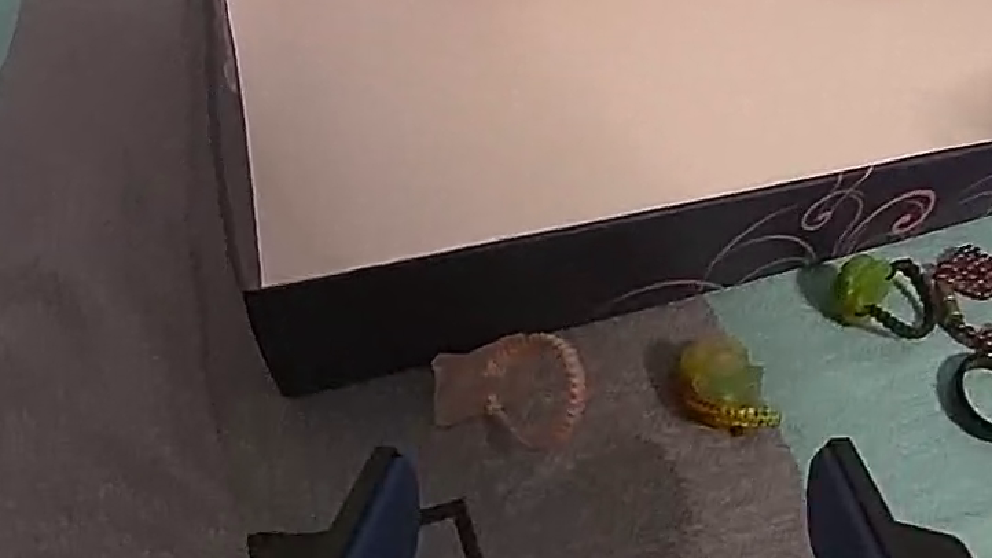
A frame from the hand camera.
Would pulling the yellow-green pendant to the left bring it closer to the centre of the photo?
yes
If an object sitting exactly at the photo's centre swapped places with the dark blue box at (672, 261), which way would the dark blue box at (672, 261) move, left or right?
left
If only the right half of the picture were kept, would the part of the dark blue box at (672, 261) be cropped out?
no
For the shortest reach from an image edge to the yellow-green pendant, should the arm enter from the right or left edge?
right
